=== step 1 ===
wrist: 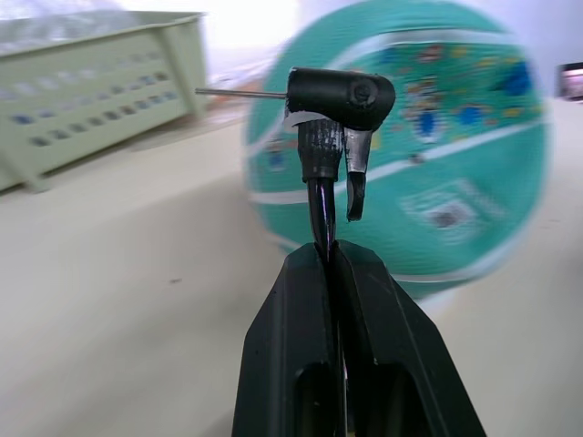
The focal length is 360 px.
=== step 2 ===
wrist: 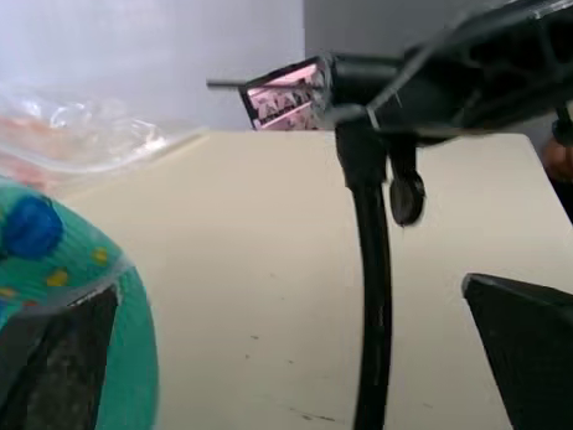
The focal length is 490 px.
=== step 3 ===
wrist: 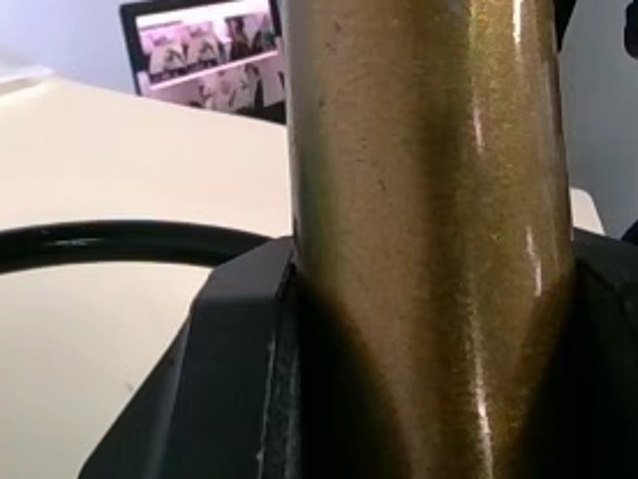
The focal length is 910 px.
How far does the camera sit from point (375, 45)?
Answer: 75 mm.
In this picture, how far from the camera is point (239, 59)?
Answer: 991 mm.
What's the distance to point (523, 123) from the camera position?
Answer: 74 mm.
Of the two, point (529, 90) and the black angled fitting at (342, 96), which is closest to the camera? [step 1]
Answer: The black angled fitting at (342, 96).
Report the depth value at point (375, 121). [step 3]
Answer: 75 mm.
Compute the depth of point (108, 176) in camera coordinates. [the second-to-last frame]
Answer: 501 mm.
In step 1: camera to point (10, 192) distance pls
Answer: 319 mm.
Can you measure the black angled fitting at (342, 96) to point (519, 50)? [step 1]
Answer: 141 mm.
